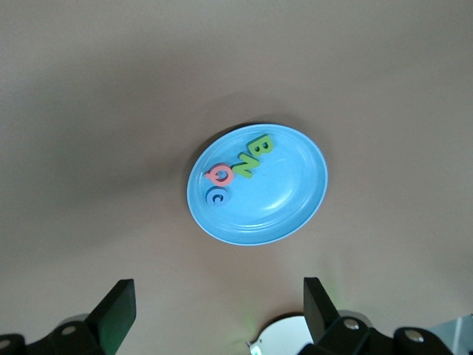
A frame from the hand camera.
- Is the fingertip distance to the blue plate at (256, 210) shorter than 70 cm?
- yes
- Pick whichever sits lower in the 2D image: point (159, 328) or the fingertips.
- point (159, 328)
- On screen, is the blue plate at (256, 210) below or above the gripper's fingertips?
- above
